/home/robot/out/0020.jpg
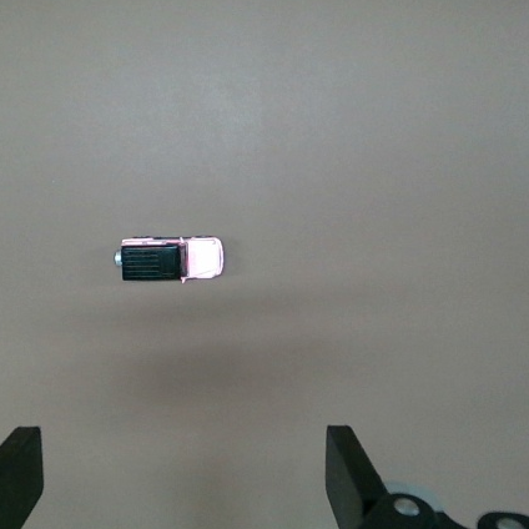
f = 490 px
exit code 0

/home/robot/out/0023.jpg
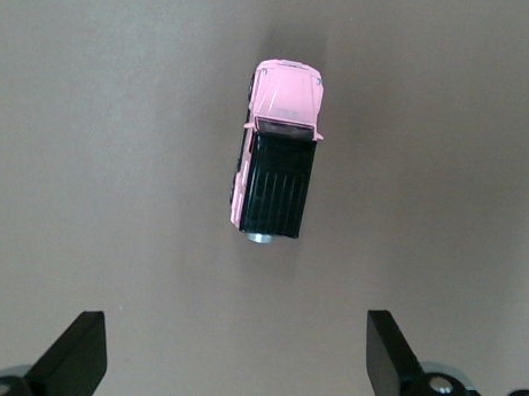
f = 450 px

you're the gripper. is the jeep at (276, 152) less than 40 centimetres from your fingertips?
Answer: yes
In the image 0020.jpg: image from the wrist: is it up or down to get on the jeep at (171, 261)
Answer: up
